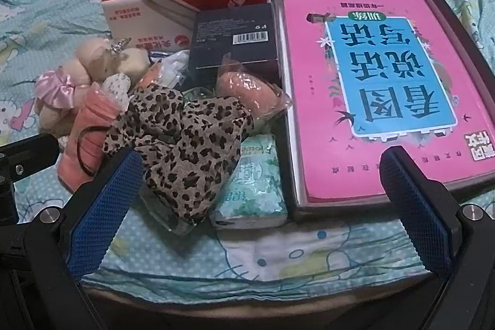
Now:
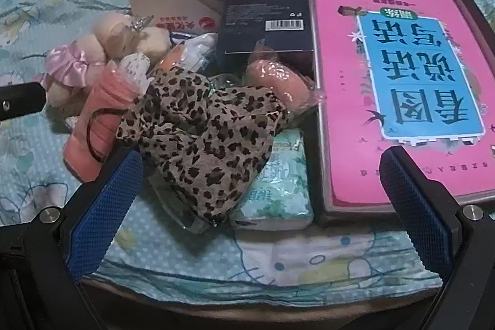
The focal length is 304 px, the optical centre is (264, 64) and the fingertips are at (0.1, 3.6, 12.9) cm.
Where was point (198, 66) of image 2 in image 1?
[175, 82]
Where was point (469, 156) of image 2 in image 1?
[442, 146]
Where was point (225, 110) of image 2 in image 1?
[197, 120]
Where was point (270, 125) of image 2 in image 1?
[236, 131]
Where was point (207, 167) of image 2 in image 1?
[183, 172]
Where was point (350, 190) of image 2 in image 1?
[322, 187]
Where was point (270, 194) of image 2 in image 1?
[244, 195]
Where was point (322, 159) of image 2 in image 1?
[293, 159]
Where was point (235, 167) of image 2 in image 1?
[208, 170]
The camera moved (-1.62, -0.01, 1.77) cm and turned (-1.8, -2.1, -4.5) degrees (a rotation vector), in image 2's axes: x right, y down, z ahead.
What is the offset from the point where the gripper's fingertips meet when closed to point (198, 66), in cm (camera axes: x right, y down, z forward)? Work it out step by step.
Same point in image 1: (175, 82)
Lens distortion: too large to triangulate
Depth by eye ≈ 25.9 cm
Right of the camera = (x − centre x) × depth / focal length = (198 − 264) × 25.9 / 304 = -5.6 cm
Down from the camera = (y − centre y) × depth / focal length = (66 − 64) × 25.9 / 304 = 0.2 cm
Offset = (right, down, depth) − fingertips = (-5.6, 0.2, 25.9) − (0.1, 3.6, 12.9) = (-5.7, -3.4, 13.0) cm
Between the fingers? no
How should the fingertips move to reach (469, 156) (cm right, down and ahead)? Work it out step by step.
Same point in image 1: (442, 146)
Lens distortion: too large to triangulate
Depth by eye ≈ 21.4 cm
Right of the camera ≈ 18.1 cm
Down from the camera ≈ 8.1 cm
Offset = (right, down, depth) − fingertips = (18.1, 8.1, 21.4) − (0.1, 3.6, 12.9) = (18.0, 4.5, 8.5) cm
Between the fingers? no
